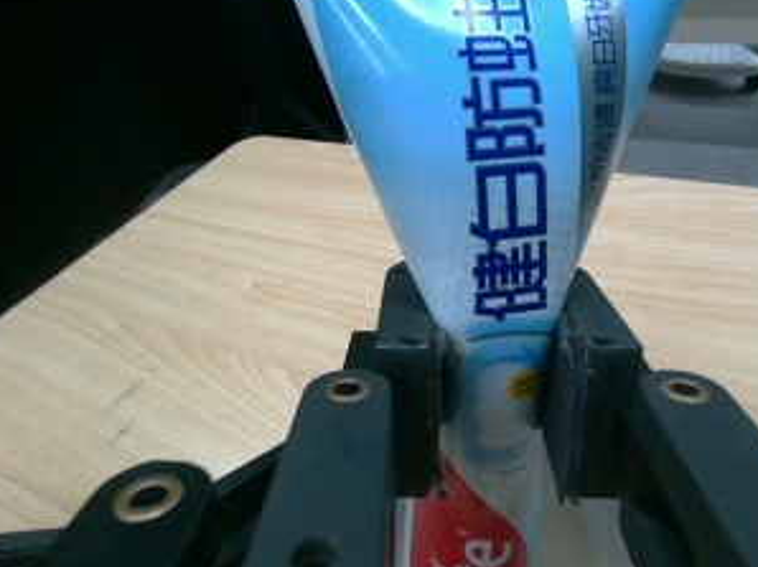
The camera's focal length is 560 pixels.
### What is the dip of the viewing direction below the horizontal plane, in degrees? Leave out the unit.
40

